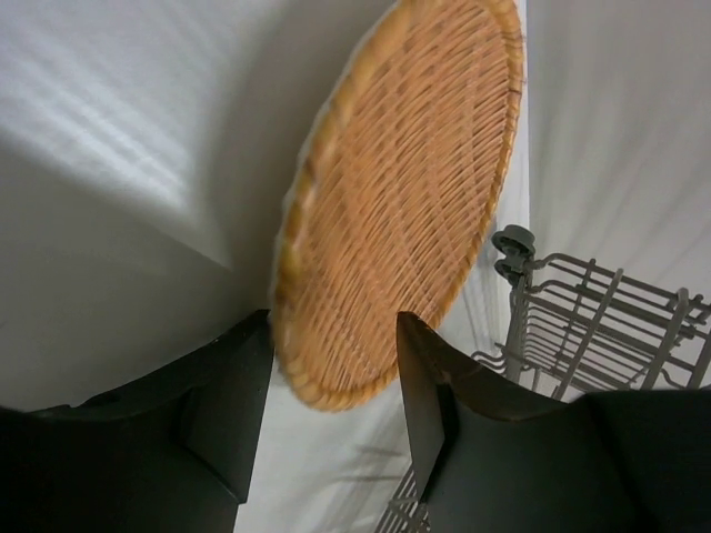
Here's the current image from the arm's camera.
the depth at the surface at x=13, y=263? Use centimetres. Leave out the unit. 8
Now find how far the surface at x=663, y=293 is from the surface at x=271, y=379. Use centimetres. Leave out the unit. 30
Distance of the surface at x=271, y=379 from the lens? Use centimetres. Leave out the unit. 17
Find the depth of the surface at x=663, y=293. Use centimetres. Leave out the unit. 31
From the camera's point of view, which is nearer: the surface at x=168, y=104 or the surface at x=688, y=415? surface at x=688, y=415
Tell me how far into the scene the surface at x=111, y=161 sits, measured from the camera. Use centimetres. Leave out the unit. 9
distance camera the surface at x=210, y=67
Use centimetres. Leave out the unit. 10
